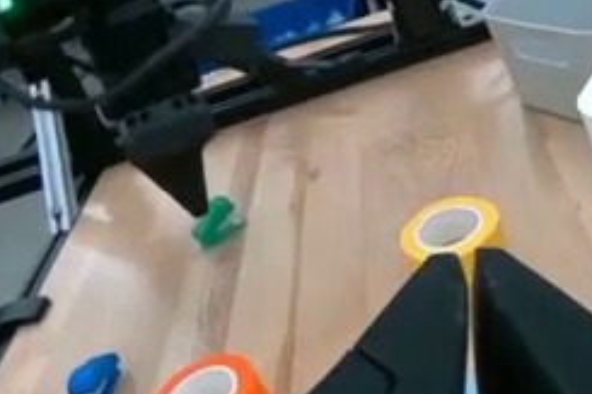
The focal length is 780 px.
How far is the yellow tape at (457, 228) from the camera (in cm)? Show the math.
Physical size: about 6.2 cm
Opposite edges: (402, 241), (501, 241)
Size in the image = 501 - 402 = 99 px
Depth = focal length * physical size / size in the image = 780 * 6.2 / 99 = 48.8 cm
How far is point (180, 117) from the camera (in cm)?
47.2
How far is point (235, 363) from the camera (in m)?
0.436
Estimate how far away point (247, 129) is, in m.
0.776
